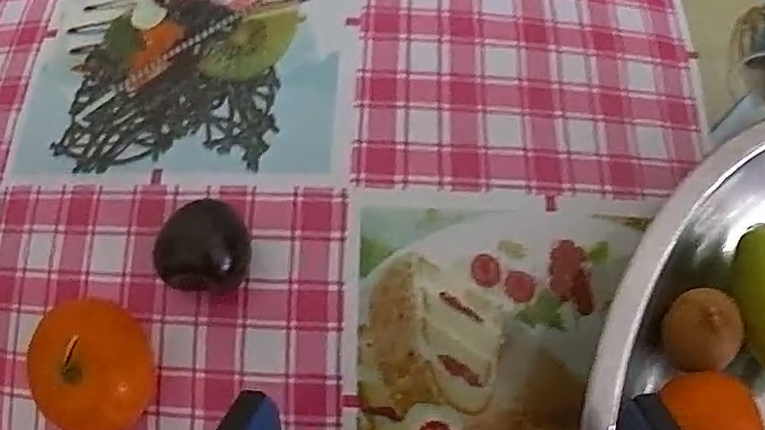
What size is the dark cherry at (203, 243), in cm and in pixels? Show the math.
True span: about 2.5 cm
Edges: (197, 293), (209, 197)
Span in pixels = sqrt((209 - 197)^2 + (293 - 197)^2) = 97 px
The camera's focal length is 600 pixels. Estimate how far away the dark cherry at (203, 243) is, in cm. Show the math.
Distance = focal length * true span / span in pixels = 600 * 2.5 / 97 = 15.5 cm
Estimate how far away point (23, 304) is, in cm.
15.0
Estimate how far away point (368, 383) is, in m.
0.16
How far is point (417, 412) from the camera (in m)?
0.16
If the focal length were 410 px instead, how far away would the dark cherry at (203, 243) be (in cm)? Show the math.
Distance = focal length * true span / span in pixels = 410 * 2.5 / 97 = 10.6 cm
